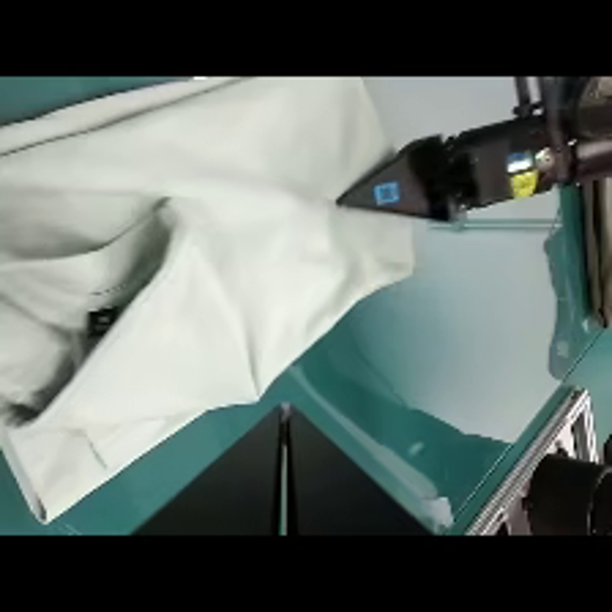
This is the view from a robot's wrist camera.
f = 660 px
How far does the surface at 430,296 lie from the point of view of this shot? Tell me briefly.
Maybe 0.607 meters.
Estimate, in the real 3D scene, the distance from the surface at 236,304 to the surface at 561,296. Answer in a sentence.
My estimate is 0.515 meters.
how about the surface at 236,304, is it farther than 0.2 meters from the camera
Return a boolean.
true
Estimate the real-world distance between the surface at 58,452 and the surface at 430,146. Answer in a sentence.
It comes to 0.316 meters.
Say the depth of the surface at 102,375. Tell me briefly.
0.368 meters or so.
